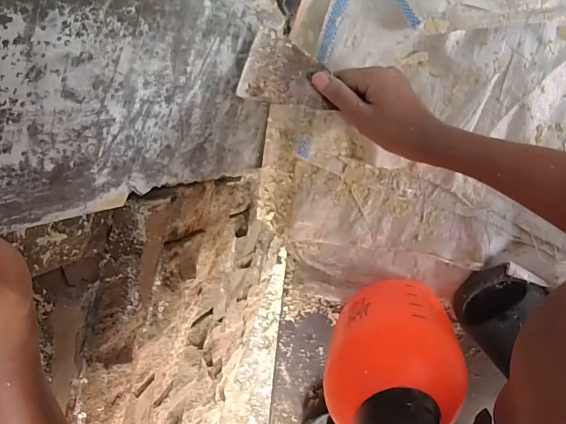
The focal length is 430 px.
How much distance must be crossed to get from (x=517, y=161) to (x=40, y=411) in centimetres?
37.3

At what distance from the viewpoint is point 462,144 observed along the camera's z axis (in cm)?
34.8

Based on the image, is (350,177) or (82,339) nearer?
(82,339)

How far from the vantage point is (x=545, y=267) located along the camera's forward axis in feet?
1.497

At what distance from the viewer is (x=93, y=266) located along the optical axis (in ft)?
1.095

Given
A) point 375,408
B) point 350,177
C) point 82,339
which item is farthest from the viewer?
point 350,177

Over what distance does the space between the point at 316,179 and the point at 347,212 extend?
0.055 metres

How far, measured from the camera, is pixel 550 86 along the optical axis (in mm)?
414

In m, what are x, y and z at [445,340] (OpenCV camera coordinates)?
(0.151, 0.122, 0.374)

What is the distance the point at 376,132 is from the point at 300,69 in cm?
9.5

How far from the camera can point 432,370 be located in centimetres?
35.5

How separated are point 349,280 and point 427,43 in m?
0.309

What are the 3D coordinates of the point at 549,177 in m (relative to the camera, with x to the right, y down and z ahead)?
(0.205, -0.027, 0.287)

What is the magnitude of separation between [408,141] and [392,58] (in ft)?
0.443

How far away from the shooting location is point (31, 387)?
7.05 inches

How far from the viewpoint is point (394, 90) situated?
389 millimetres

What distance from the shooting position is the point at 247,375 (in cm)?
130.8

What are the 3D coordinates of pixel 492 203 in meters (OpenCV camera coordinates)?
(0.258, -0.010, 0.489)

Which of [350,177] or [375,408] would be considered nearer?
[375,408]

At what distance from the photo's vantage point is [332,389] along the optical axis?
37.7 cm

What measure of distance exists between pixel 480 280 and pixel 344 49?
0.320m

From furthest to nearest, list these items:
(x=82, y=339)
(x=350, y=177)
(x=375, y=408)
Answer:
(x=350, y=177), (x=82, y=339), (x=375, y=408)
